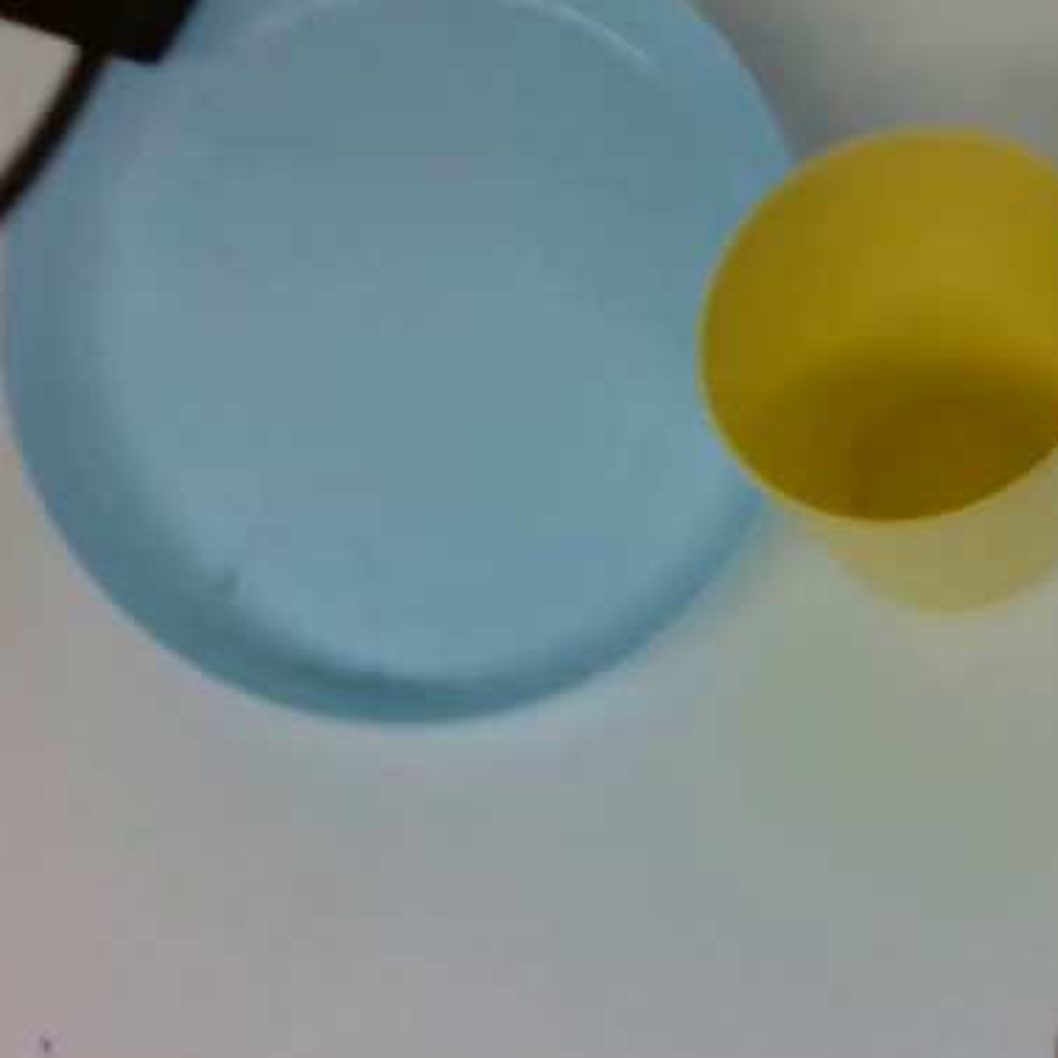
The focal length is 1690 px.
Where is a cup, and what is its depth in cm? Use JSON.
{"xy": [916, 306], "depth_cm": 37.0}
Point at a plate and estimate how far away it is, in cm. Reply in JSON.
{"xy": [356, 284], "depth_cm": 43.9}
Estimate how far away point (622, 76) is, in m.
0.436
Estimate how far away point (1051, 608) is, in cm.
38.0
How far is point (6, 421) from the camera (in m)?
0.458
